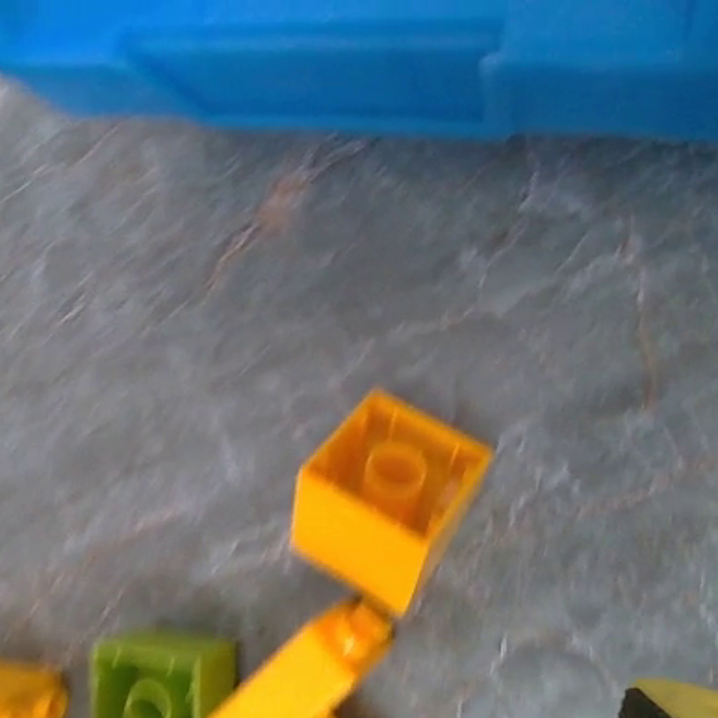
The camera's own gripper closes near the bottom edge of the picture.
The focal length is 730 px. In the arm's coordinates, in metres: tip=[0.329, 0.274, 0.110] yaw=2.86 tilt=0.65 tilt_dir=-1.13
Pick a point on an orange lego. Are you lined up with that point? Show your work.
Orange lego: at (384, 492)
Where the gripper would land if lowered vertically: (454, 593)
Offset right in the picture ≈ -0.009 m
Offset up in the picture ≈ 0.024 m
Picture right, in the arm's axes = (cos(yaw), sin(yaw)) = (cos(2.86), sin(2.86)) = (-0.961, 0.278)
Picture up, in the arm's axes = (-sin(yaw), cos(yaw)) = (-0.278, -0.961)
Move = offset right × picture right + offset up × picture up = -0.009 × (-0.961, 0.278) + 0.024 × (-0.278, -0.961) = (0.002, -0.026) m
Target = tip + move = (0.329, 0.274) + (0.002, -0.026) = (0.331, 0.248) m
Distance to move = √(0.002² + (-0.026)²) = 0.026 m
Lined up (within 0.02 m)? 0.026 ≥ 0.02, so no
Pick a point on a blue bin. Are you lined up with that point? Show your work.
Blue bin: at (488, 69)
Where the gripper would land if lowered vertically: (454, 593)
Offset right in the picture ≈ 0.018 m
Offset up in the picture ≈ 0.097 m
Picture right, in the arm's axes = (cos(yaw), sin(yaw)) = (cos(2.86), sin(2.86)) = (-0.961, 0.278)
Picture up, in the arm's axes = (-sin(yaw), cos(yaw)) = (-0.278, -0.961)
Move = offset right × picture right + offset up × picture up = 0.018 × (-0.961, 0.278) + 0.097 × (-0.278, -0.961) = (-0.044, -0.088) m
Target = tip + move = (0.329, 0.274) + (-0.044, -0.088) = (0.285, 0.186) m
Distance to move = √((-0.044)² + (-0.088)²) = 0.098 m
Lined up (within 0.02 m)? 0.098 ≥ 0.02, so no
